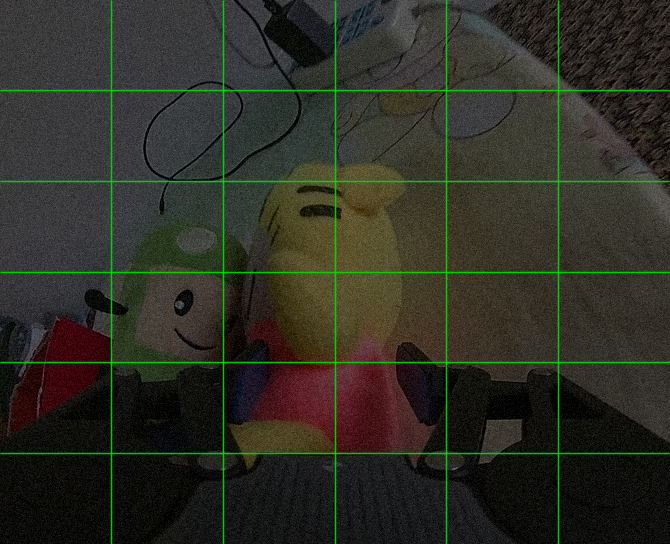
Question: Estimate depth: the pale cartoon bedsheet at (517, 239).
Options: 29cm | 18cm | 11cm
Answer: 18cm

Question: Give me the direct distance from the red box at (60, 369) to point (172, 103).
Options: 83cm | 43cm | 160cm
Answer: 43cm

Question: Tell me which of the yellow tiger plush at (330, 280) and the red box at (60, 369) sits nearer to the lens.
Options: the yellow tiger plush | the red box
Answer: the yellow tiger plush

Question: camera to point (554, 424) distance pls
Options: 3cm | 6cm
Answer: 6cm

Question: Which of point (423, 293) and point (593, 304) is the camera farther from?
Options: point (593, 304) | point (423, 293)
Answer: point (423, 293)

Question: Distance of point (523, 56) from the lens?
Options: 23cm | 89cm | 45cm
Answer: 23cm

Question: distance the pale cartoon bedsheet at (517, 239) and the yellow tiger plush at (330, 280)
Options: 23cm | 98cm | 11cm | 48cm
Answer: 11cm

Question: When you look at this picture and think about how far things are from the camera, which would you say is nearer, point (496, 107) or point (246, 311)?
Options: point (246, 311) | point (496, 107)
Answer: point (246, 311)

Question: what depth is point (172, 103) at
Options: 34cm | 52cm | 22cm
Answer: 52cm

